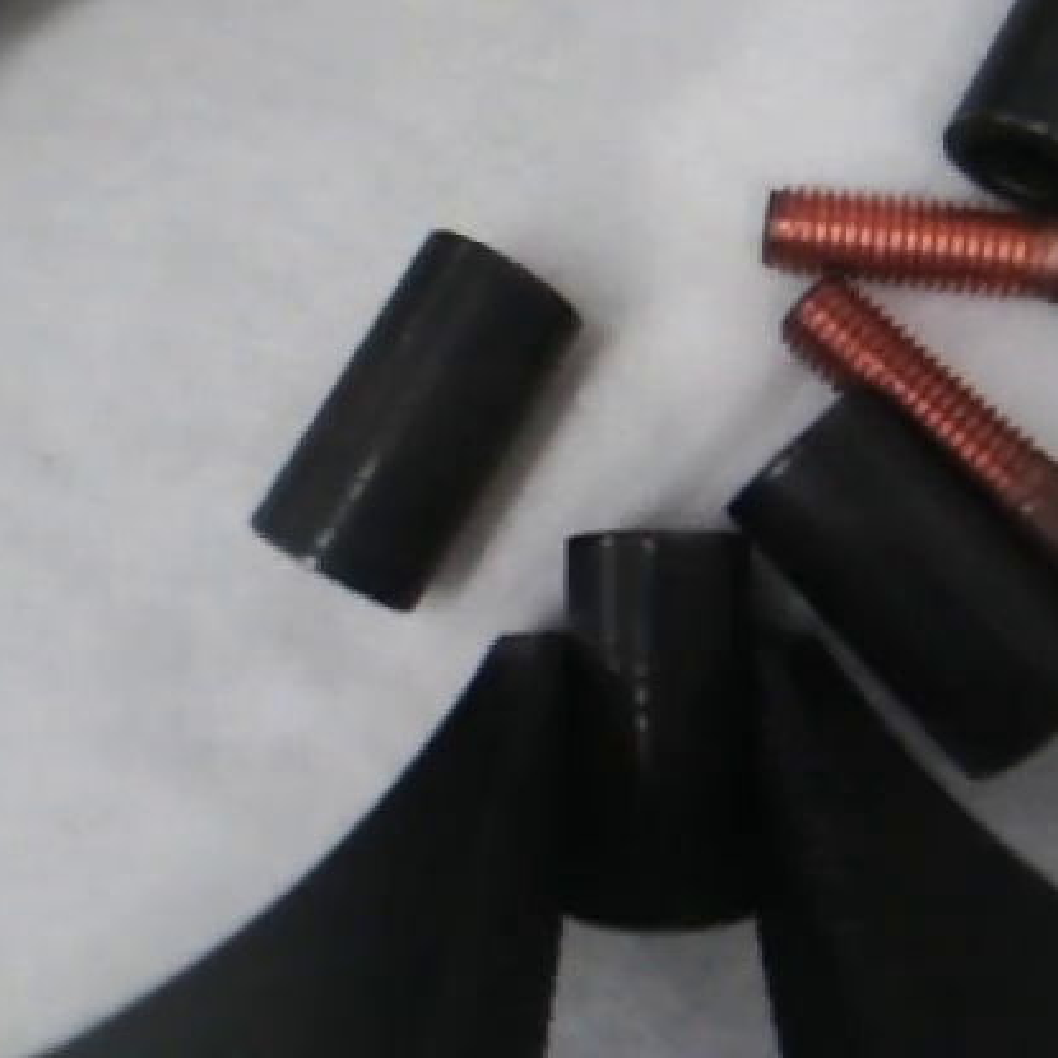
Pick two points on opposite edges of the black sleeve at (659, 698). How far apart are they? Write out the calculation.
Physical size ~ 3.2 cm
Endpoints: (657, 530), (664, 928)
Size in pixels = sqrt((664 - 657)**2 + (928 - 530)**2) = 398 px
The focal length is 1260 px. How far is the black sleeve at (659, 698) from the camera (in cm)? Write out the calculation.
Distance from the camera = focal length * physical size / size in pixels = 1260 * 3.2 / 398 = 10.1 cm
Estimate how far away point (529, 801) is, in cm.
9.0
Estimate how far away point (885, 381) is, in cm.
12.1
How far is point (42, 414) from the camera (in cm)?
13.0
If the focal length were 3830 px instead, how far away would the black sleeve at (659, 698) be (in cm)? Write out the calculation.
Distance from the camera = focal length * physical size / size in pixels = 3830 * 3.2 / 398 = 30.8 cm
